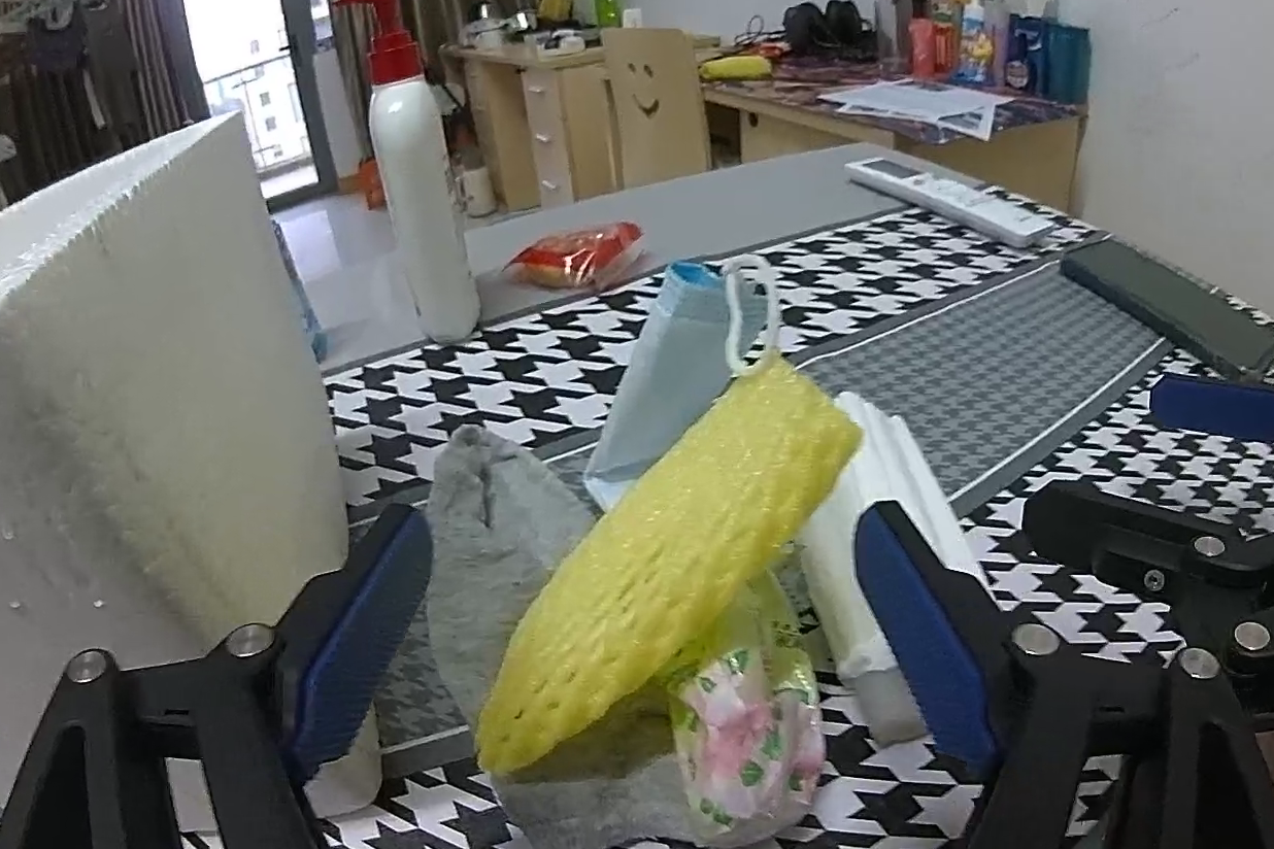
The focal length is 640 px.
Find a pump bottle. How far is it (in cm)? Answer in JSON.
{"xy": [421, 196], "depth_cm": 30.5}
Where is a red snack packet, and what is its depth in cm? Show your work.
Position in the image: (574, 248)
Endpoints: (506, 273), (640, 248)
Size in pixels = √((640 − 506)² + (273 − 248)²) = 136 px
Real size ≈ 8.9 cm
Depth = focal length × real size / size in pixels = 640 × 8.9 / 136 = 41.9 cm
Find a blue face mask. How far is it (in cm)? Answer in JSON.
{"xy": [666, 371], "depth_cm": 20.7}
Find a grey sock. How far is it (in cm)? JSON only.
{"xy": [491, 547], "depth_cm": 19.8}
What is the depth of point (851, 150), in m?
0.608
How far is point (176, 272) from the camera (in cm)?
11.3
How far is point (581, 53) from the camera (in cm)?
171.0
